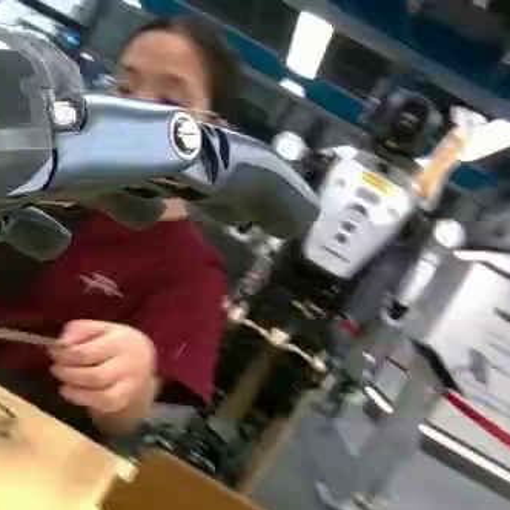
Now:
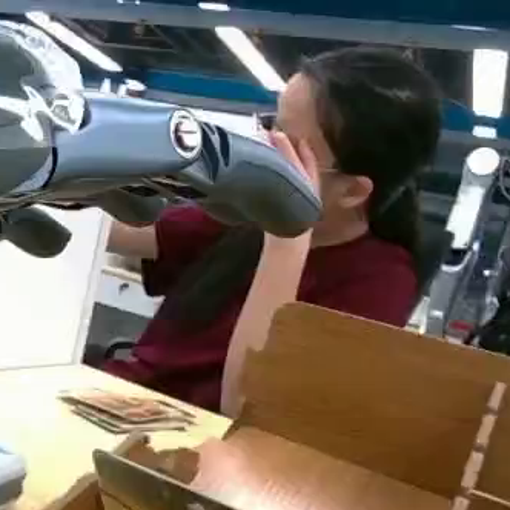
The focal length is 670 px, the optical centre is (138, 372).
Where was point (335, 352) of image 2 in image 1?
[184, 503]
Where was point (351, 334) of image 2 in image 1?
[199, 493]
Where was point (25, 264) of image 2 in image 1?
out of view
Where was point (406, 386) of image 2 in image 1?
out of view
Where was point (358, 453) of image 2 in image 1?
out of view
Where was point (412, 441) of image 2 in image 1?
out of view
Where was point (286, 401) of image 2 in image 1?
out of view
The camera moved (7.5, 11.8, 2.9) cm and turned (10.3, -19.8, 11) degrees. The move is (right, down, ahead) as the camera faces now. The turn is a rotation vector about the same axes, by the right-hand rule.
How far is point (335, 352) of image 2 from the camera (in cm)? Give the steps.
Same point in image 1: (184, 503)
Lens distortion: small
Without the rotation = (184, 503) rotated by (-10.3, 19.8, -11) degrees = (484, 617)
Shift in y = 617 - 352 = 265 px
Pixels from centre = 617 - 372 = 245 px
Depth = (focal length * move down - pixels from centre * move ahead) / shift = (670 * 11.8 - 245 * 2.9) / 265 = (7906 - 710.5) / 265 = 7195.5 / 265 = 27.2 cm
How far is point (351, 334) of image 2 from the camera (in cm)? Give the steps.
Same point in image 1: (199, 493)
Lens distortion: small
Without the rotation = (199, 493) rotated by (-10.3, 19.8, -11) degrees = (500, 603)
Shift in y = 603 - 334 = 269 px
Pixels from centre = 603 - 372 = 231 px
Depth = (focal length * move down - pixels from centre * move ahead) / shift = (670 * 11.8 - 231 * 2.9) / 269 = (7906 - 669.9) / 269 = 7236.1 / 269 = 26.9 cm
